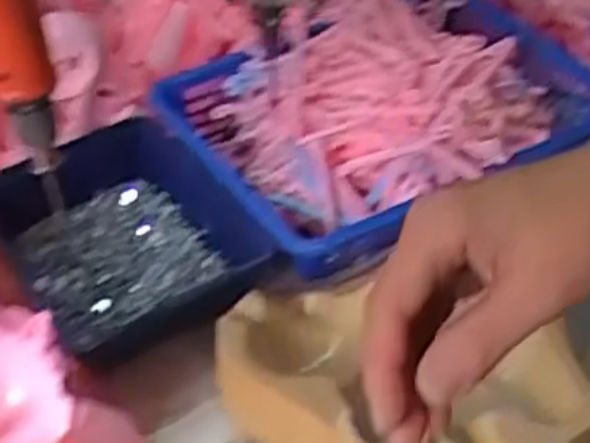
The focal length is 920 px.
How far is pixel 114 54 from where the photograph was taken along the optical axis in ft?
2.44

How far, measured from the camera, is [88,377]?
1.657 ft

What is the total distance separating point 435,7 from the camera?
732 mm

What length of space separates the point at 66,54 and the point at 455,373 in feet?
1.17

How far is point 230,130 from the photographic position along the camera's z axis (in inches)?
25.94

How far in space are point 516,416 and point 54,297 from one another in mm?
286

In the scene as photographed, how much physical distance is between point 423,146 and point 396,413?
28.0cm

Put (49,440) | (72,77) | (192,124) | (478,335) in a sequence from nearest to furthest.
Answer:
(478,335) < (49,440) < (72,77) < (192,124)

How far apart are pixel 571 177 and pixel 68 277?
13.88 inches

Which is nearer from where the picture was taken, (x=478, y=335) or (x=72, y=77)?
(x=478, y=335)

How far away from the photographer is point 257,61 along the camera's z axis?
0.66 metres

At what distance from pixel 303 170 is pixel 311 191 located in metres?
0.01

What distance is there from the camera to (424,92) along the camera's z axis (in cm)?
60.9

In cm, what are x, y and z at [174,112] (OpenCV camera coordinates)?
(-8.6, -7.8, 65.1)

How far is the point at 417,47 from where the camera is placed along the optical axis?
2.116 feet

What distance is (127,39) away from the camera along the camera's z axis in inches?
29.29

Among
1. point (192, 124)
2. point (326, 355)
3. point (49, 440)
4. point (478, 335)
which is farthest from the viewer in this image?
point (192, 124)

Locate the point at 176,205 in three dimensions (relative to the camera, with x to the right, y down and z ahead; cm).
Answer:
(-8.1, -1.1, 62.0)

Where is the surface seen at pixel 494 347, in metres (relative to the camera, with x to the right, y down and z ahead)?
(0.070, 0.045, 0.329)

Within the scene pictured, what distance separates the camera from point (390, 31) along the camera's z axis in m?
0.67

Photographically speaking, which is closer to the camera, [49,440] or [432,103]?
[49,440]

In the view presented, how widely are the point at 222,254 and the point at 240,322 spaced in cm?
8.5

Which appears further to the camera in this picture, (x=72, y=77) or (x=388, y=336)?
(x=72, y=77)
